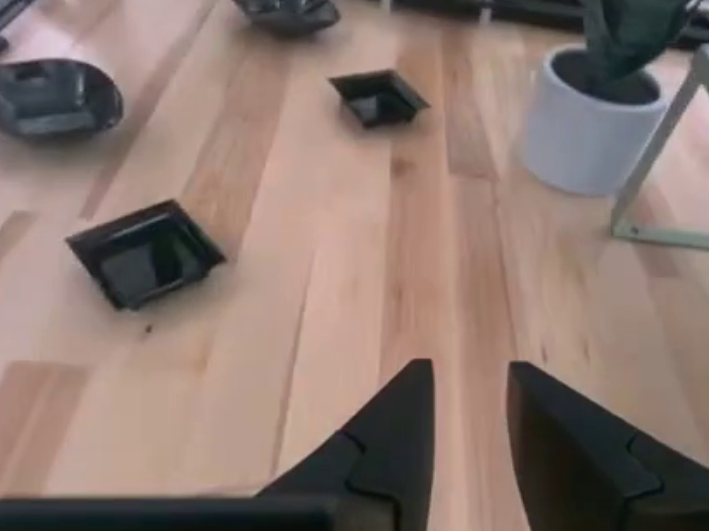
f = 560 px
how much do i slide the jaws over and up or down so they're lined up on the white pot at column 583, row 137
Right by 104 millimeters, then up by 19 millimeters

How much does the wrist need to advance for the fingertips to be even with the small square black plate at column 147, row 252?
~204 millimeters

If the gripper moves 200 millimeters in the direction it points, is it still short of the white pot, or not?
Yes

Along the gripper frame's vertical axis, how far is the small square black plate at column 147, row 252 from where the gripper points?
Down by 34 millimeters

